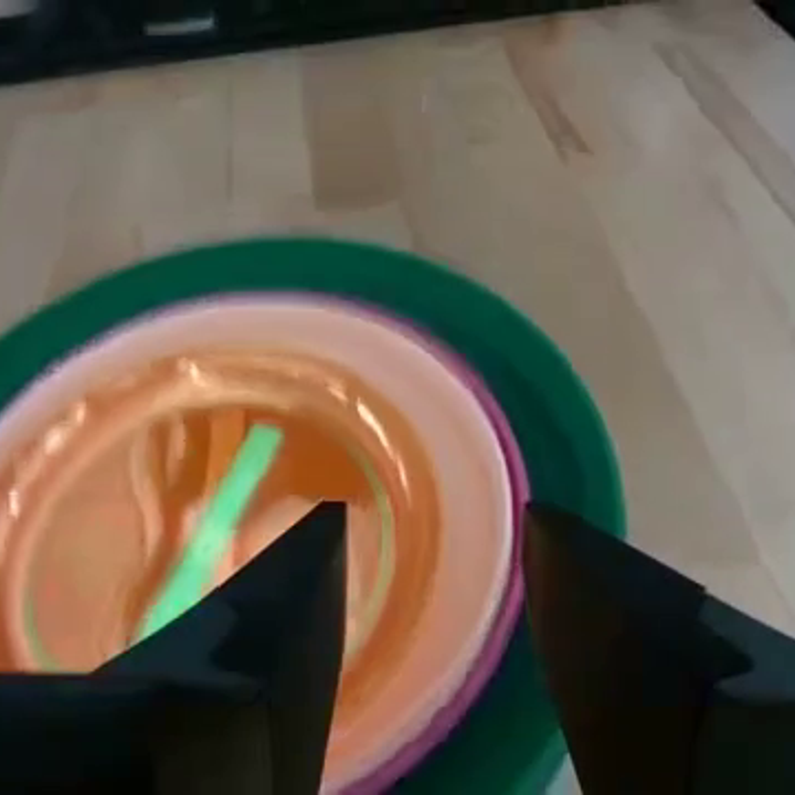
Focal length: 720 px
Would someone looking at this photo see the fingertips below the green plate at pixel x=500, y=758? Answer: no
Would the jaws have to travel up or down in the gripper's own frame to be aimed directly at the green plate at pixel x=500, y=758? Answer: down
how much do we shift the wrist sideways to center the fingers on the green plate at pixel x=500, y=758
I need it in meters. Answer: right 0.021
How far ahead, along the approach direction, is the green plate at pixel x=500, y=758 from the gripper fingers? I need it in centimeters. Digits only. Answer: 3.3
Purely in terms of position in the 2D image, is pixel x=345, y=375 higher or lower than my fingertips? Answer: higher
